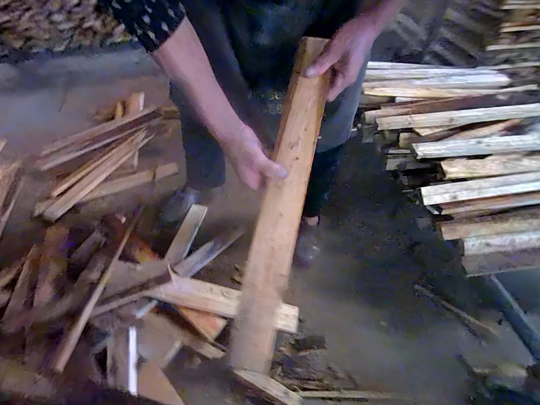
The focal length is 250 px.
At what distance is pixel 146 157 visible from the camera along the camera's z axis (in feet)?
3.171

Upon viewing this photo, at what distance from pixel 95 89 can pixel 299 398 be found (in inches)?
65.96

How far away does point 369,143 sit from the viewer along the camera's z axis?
73.0cm

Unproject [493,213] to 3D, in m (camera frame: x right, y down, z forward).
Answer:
(0.487, 0.024, 0.543)

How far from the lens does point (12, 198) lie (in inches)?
34.95

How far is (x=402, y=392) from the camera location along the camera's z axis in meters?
0.494

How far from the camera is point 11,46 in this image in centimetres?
130.8

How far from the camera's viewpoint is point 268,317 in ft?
1.163

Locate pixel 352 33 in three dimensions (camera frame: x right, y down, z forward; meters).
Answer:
(0.115, -0.234, 0.345)

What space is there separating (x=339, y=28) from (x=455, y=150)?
1.393 feet

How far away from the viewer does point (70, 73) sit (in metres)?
1.386

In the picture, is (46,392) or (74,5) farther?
(74,5)

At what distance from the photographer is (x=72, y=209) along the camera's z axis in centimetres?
83.3

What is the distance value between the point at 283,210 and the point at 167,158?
2.481 feet

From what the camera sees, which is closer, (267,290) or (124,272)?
(267,290)

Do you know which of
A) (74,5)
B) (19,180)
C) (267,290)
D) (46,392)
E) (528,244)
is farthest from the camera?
(74,5)

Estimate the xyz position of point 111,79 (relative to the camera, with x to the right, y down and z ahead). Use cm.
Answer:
(-87.2, -67.4, 136.9)

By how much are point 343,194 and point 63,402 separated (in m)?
0.758

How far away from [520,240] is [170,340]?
77.8 cm

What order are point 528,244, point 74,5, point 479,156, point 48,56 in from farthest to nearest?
point 48,56
point 74,5
point 479,156
point 528,244

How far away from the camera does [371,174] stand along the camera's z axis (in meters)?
0.721

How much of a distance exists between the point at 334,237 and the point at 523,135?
1.723ft
